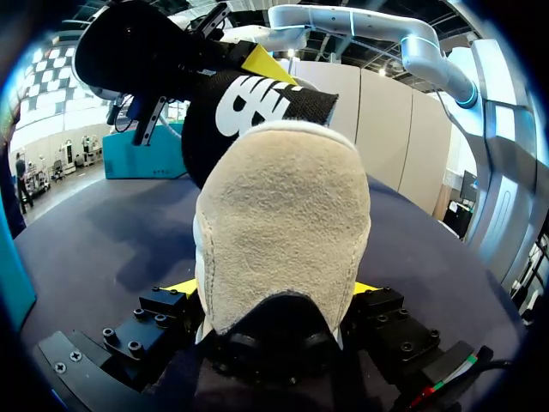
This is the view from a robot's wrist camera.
- depth to pixel (232, 202): 6.2 cm.
- farther from camera (pixel (255, 245) vs pixel (148, 178)): Pixel (148, 178).
- farther from camera (pixel (275, 204) vs pixel (383, 110)): Pixel (383, 110).
- measured depth of pixel (179, 318): 6.2 cm.
- measured depth of pixel (371, 316): 6.2 cm.
- pixel (383, 110) to pixel (148, 178) dist: 244.8 cm.
- pixel (255, 245) → pixel (179, 318) length: 5.0 cm.
